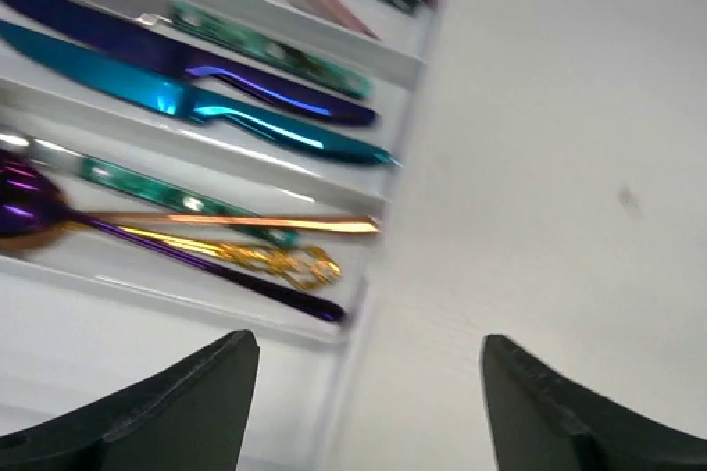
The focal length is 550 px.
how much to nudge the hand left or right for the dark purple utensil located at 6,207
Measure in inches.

left by 6.8 inches

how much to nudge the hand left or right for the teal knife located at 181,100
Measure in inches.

left by 4.1 inches

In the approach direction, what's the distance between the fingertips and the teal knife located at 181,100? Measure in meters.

0.173 meters

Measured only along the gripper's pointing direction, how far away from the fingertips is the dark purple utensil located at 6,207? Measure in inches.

4.0 inches

